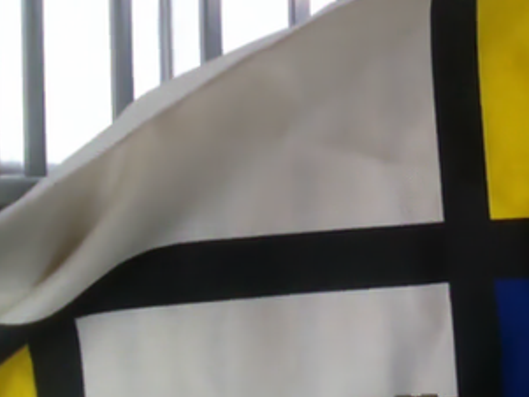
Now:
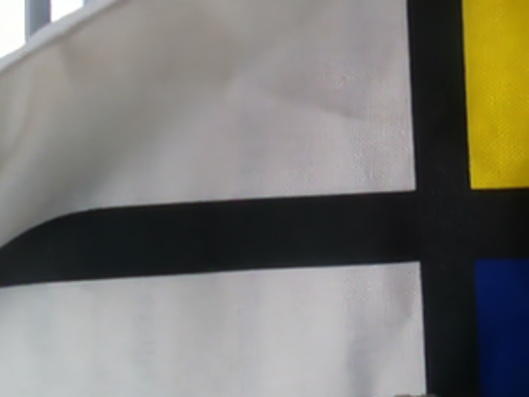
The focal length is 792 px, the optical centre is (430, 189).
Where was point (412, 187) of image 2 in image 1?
[440, 219]
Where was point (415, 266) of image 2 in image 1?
[445, 286]
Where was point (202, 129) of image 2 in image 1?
[263, 175]
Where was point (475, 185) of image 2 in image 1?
[494, 216]
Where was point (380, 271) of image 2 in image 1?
[415, 291]
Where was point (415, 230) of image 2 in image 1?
[444, 256]
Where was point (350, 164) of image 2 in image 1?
[387, 202]
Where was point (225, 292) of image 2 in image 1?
[284, 313]
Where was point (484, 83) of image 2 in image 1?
[498, 131]
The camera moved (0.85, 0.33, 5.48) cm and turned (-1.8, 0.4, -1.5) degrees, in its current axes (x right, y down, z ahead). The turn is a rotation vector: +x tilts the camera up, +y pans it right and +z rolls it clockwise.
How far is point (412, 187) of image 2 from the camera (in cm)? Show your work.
Same point in image 1: (440, 219)
Lens distortion: small
Corrected for the turn = (440, 219) rotated by (1.8, -0.4, 1.5) degrees = (434, 194)
Shift in x = 434 - 412 = 22 px
Pixels from centre = 434 - 430 = 4 px
Depth = (focal length × move right - pixels from centre × move ahead) / shift = (792 × 0.85 - 4 × 5.48) / 22 = (673.2 - 21.92) / 22 = 651.28 / 22 = 29.6 cm
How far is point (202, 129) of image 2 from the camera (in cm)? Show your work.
Same point in image 1: (263, 175)
Lens distortion: small
Corrected for the turn = (263, 175) rotated by (1.8, -0.4, 1.5) degrees = (258, 146)
Shift in x = 258 - 202 = 56 px
Pixels from centre = 258 - 430 = -172 px
Depth = (focal length × move right - pixels from centre × move ahead) / shift = (792 × 0.85 - (-172) × 5.48) / 56 = (673.2 - (-942.56)) / 56 = 1615.76 / 56 = 28.9 cm
